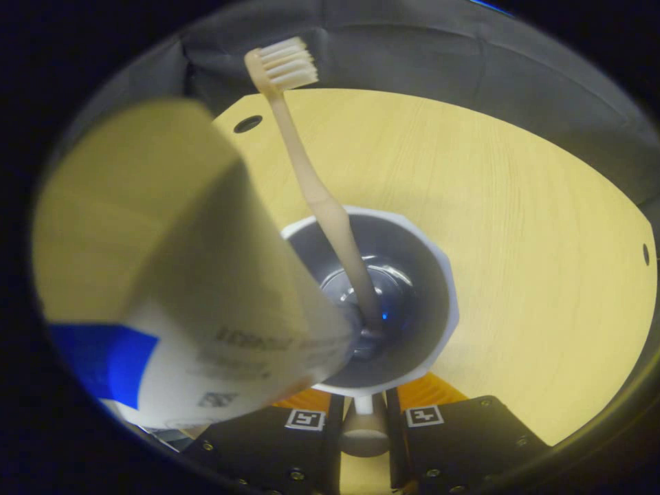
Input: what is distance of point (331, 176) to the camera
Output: 23.8 cm
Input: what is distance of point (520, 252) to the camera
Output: 16.4 cm
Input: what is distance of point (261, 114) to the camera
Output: 32.8 cm
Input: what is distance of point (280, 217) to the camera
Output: 23.0 cm
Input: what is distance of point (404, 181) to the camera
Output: 21.8 cm
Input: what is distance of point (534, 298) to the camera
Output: 14.5 cm
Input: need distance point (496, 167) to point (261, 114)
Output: 40.0 cm
